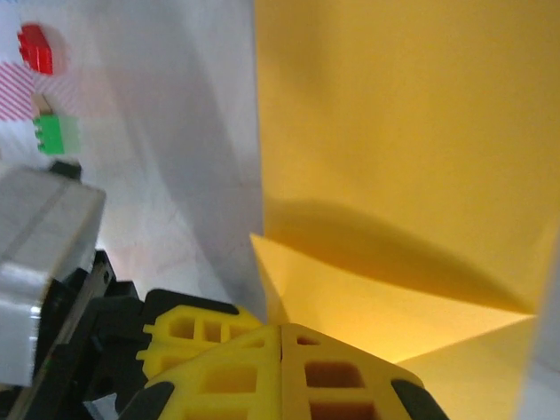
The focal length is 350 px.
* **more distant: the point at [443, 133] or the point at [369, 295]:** The point at [369, 295]
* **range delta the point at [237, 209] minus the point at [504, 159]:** 8 cm
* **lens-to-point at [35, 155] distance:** 58 cm
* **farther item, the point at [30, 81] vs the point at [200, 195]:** The point at [30, 81]
